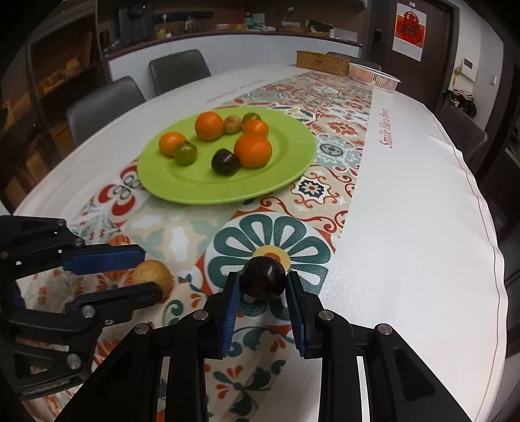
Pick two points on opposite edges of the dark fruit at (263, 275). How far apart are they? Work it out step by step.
Real size: about 2.6 cm
Endpoints: (259, 299), (267, 256)
Size in the image = sqrt((267 - 259)^2 + (299 - 256)^2) = 44 px
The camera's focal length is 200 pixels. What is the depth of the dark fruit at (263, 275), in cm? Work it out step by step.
Depth = focal length * real size / size in the image = 200 * 2.6 / 44 = 11.8 cm
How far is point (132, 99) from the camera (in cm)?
63.1
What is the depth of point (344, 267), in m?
0.146
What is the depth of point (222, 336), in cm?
7.0
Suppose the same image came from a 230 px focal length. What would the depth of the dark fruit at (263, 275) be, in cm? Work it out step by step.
Depth = focal length * real size / size in the image = 230 * 2.6 / 44 = 13.6 cm
